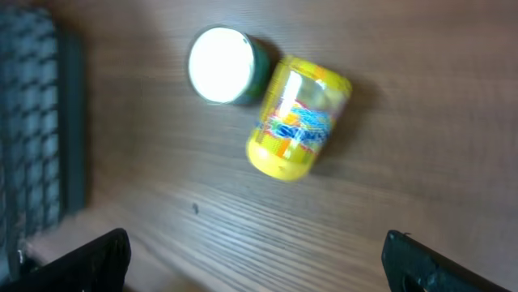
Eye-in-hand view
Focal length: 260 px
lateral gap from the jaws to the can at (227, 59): 1.1 in to the left
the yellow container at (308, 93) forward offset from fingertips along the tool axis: 4.6 in
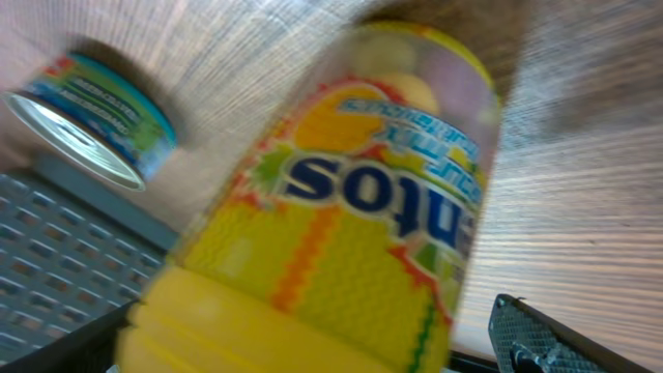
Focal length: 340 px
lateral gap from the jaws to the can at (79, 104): 4.5 in to the left
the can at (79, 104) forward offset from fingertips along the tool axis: 3.2 in
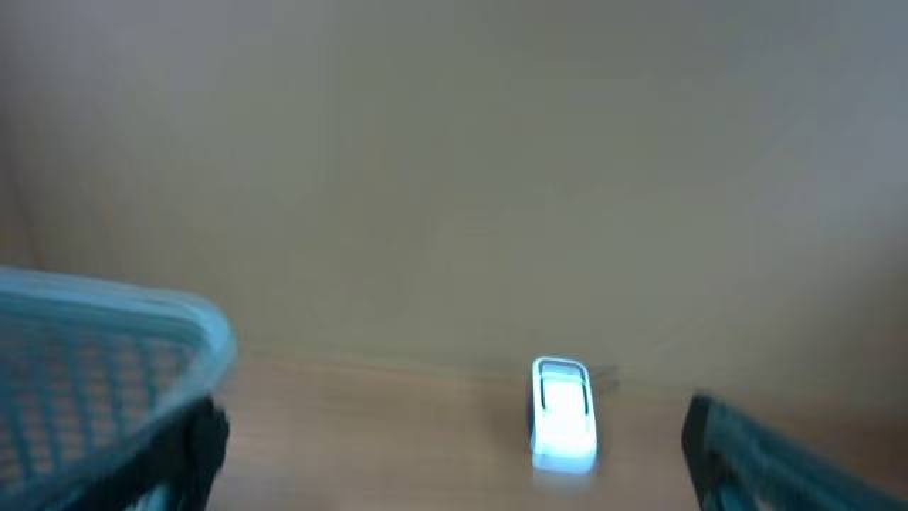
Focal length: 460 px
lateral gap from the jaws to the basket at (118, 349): 12.0 in to the left
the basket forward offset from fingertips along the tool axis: 10.4 in
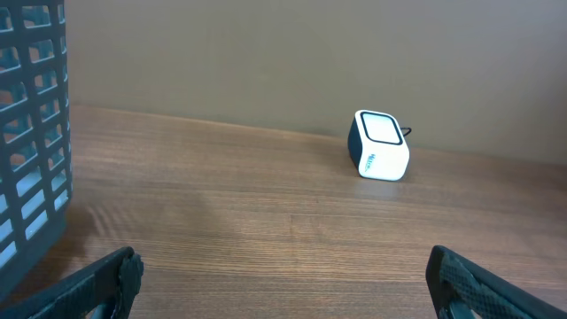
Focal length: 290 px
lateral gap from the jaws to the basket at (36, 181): 7.7 in to the left
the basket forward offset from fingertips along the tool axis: 4.9 in
